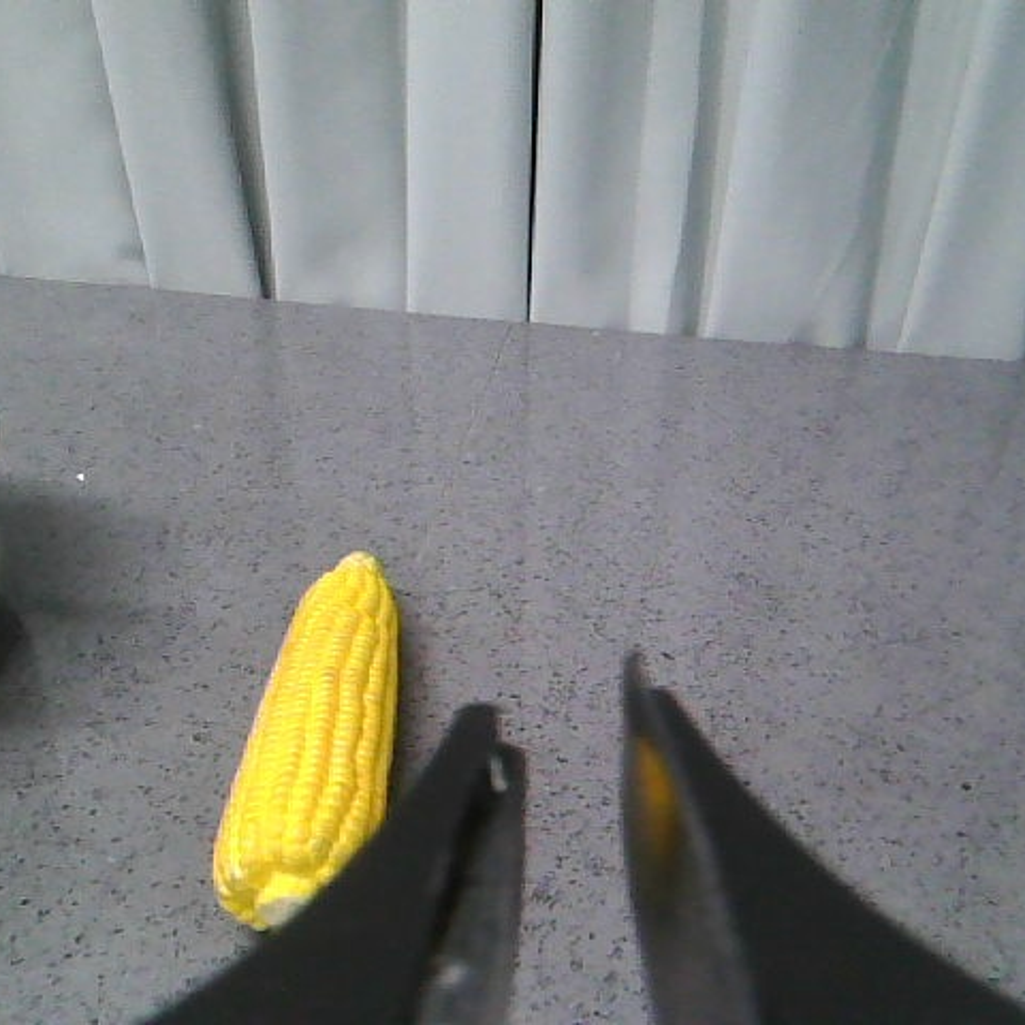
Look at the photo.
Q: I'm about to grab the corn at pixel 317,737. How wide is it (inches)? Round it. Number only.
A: 2
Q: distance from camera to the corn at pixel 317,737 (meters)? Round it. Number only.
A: 0.34
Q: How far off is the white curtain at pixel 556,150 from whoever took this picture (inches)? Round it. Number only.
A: 28
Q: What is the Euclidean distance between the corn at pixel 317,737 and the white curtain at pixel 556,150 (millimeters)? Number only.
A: 480
